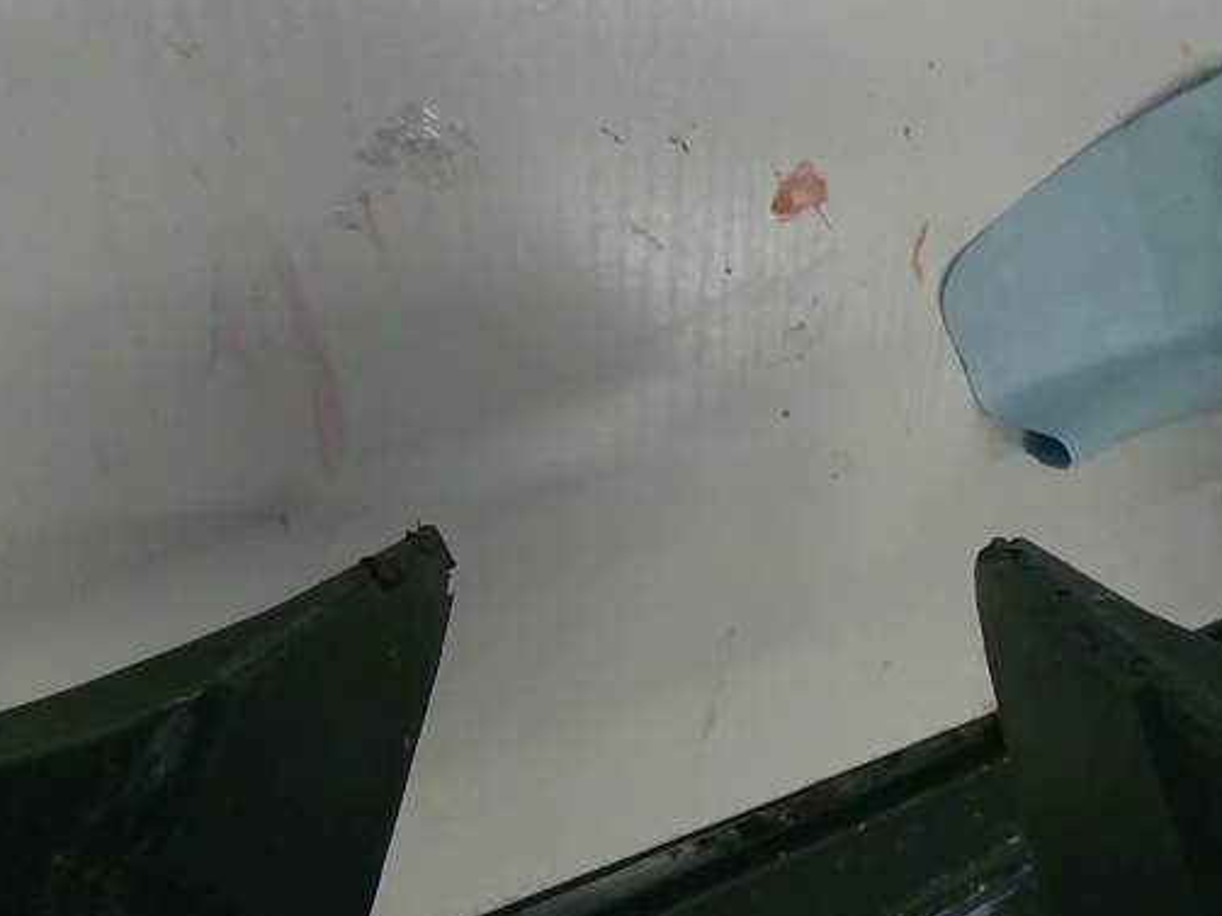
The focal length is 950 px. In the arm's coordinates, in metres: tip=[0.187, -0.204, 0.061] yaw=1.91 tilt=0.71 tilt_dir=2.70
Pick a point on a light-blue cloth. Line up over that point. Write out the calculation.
Light-blue cloth: at (1157, 287)
Going straight down, the gripper lands at: (601, 456)
Gap right in the picture ≈ 0.159 m
Gap up in the picture ≈ 0.014 m
Picture right, in the arm's axes = (cos(yaw), sin(yaw)) = (cos(1.91), sin(1.91)) = (-0.333, 0.943)
Picture up, in the arm's axes = (-sin(yaw), cos(yaw)) = (-0.943, -0.333)
Move = gap right × picture right + gap up × picture up = 0.159 × (-0.333, 0.943) + 0.014 × (-0.943, -0.333) = (-0.066, 0.145) m
Target = tip + move = (0.187, -0.204) + (-0.066, 0.145) = (0.121, -0.059) m
Length of the move = √((-0.066)² + 0.145²) = 0.159 m
Lined up already (within 0.02 m)? 0.159 ≥ 0.02, so no
